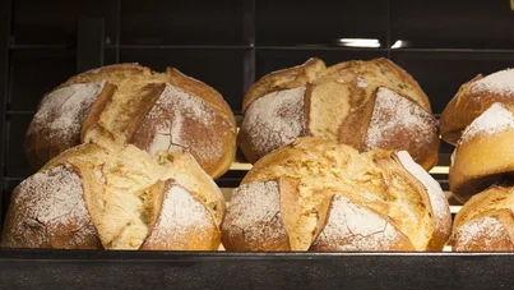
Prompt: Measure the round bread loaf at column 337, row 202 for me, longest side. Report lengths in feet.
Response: 0.8 ft.

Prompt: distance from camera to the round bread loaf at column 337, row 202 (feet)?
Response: 4.5 ft.

